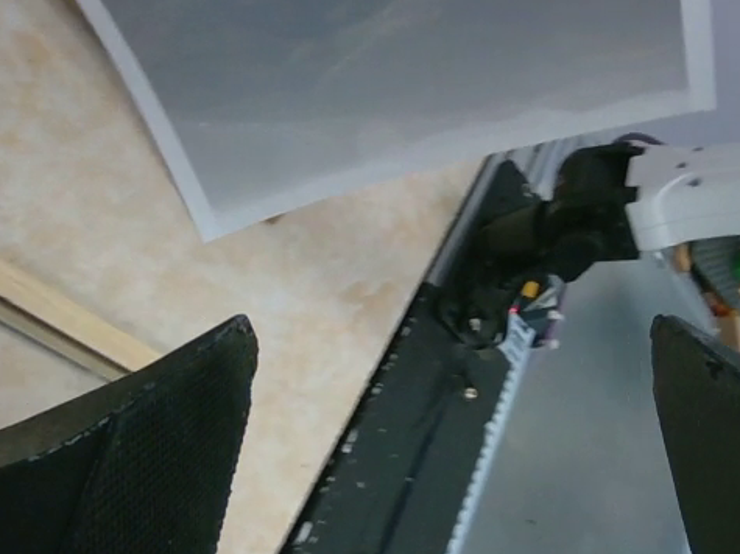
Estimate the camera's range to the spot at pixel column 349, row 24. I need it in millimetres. 377 mm
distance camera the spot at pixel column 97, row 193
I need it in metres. 0.369 m
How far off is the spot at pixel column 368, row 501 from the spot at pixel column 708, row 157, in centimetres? 32.6 cm
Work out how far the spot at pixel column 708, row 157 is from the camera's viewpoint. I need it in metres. 0.437 m
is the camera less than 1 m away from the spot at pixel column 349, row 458 yes
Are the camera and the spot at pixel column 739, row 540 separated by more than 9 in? no
